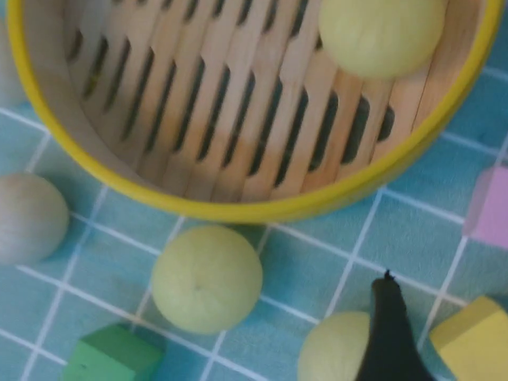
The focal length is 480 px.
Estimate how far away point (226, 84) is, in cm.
24.6
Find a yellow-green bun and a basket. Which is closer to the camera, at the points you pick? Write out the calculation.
Yellow-green bun: pixel (381, 33), depth ≈ 19.9 cm
Basket: pixel (195, 99), depth ≈ 24.8 cm
Depths: 19.9 < 24.8
Closer: yellow-green bun
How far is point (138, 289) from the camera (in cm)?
26.8
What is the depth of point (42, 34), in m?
0.238
